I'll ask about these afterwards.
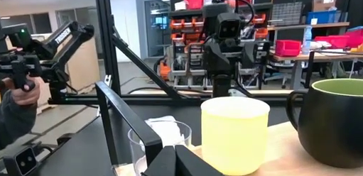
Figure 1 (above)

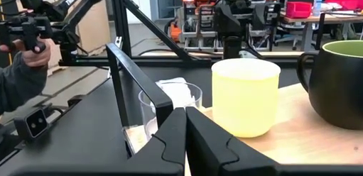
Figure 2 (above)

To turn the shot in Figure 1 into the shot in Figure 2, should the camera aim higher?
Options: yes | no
no
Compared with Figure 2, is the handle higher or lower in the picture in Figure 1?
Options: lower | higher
lower
